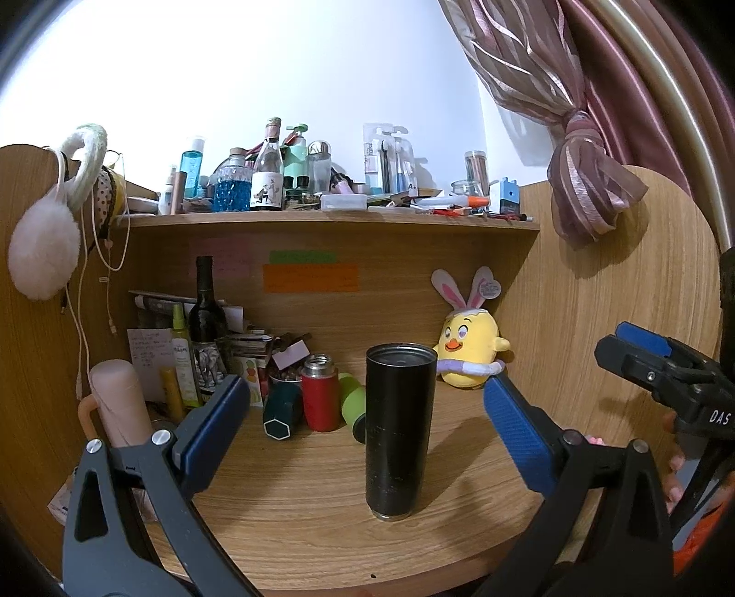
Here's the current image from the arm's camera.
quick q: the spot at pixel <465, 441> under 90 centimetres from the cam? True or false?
true
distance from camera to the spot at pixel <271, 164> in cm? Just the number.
39.6
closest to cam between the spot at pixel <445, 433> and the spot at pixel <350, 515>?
spot at pixel <350, 515>
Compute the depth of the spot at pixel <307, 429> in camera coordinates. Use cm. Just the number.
44.7
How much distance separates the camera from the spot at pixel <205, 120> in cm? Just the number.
50.9
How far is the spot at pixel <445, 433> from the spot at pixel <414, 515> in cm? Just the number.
19.4
